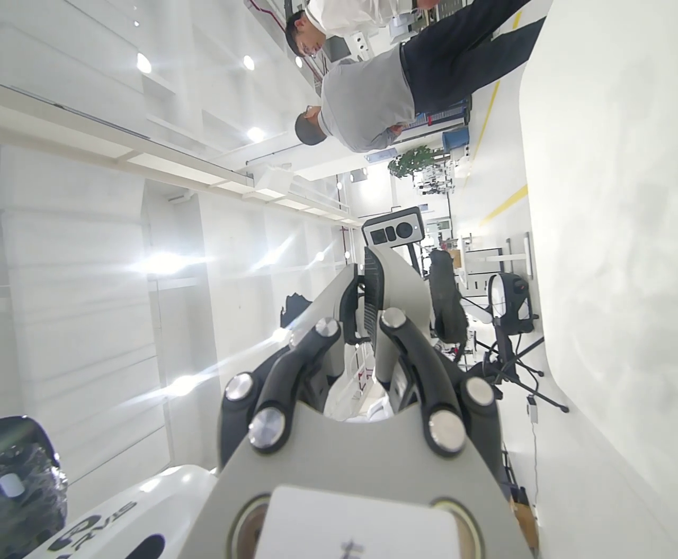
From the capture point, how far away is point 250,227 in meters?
4.703

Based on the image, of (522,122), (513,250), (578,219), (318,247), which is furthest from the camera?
(318,247)

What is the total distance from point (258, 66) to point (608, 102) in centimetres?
650.4

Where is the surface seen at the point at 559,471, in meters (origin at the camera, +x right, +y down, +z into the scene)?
(1.953, 2.060, 2.301)

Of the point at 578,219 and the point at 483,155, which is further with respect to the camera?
the point at 483,155

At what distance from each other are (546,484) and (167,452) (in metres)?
5.116

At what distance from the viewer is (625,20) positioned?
0.214m

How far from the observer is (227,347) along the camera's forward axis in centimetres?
412.3

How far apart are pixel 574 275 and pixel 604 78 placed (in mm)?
240

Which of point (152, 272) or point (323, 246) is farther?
point (323, 246)

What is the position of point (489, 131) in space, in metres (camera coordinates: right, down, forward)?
(2.001, -2.012, 3.629)

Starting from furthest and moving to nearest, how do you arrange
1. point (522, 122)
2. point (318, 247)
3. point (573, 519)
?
1. point (318, 247)
2. point (573, 519)
3. point (522, 122)

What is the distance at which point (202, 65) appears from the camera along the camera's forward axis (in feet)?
13.234

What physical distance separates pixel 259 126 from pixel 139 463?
600.4cm

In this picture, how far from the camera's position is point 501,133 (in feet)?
10.041

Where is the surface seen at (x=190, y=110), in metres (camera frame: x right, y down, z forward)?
(-2.722, -2.426, 3.800)

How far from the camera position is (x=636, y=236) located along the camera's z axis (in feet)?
0.750

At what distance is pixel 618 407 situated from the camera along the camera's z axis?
27.3 cm

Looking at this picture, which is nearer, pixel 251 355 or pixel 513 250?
pixel 513 250

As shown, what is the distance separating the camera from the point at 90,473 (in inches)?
117.15

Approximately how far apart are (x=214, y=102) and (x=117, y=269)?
3.195m

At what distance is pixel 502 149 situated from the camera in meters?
3.112

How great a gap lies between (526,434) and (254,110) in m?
7.109
